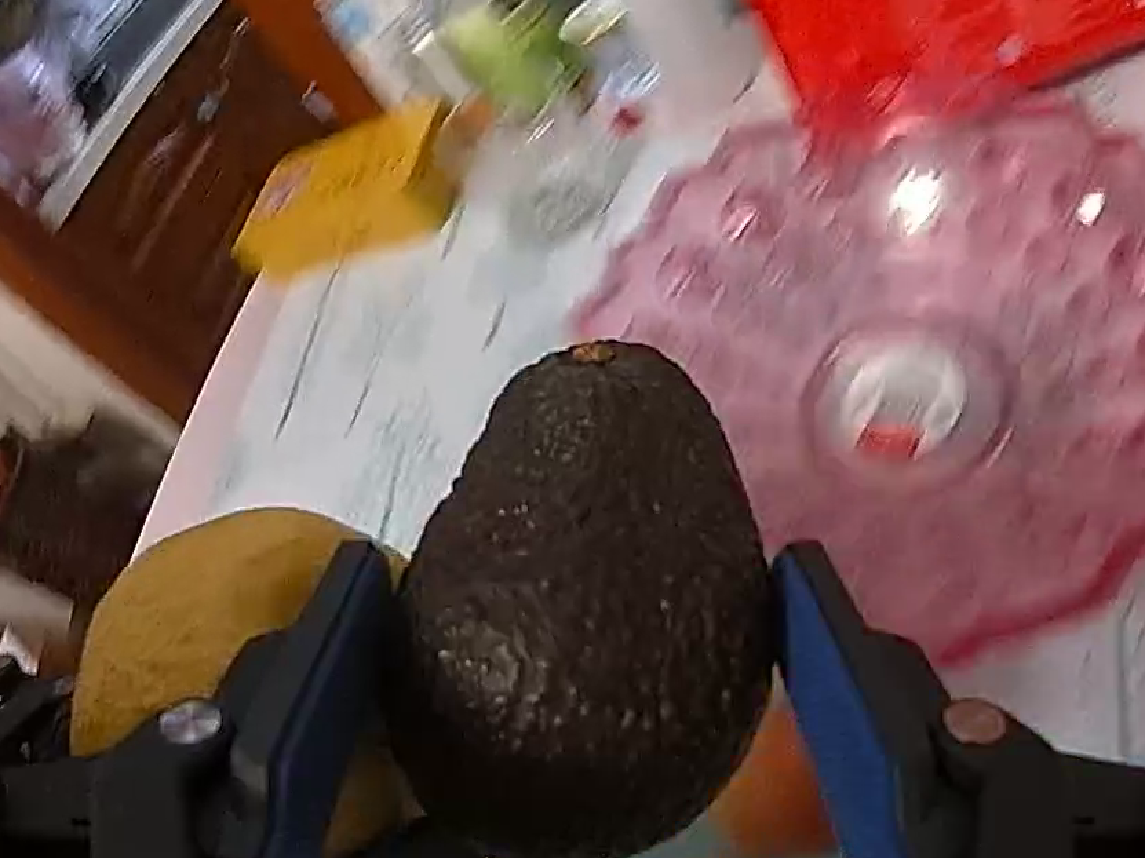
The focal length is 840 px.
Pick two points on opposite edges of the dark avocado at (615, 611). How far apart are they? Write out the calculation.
Real span ≈ 5.0 cm
Edges: (407, 578), (772, 636)
Span in pixels = √((772 − 407)² + (636 − 578)²) = 370 px
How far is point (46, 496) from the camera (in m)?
1.237
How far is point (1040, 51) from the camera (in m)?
0.378
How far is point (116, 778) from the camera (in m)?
0.065
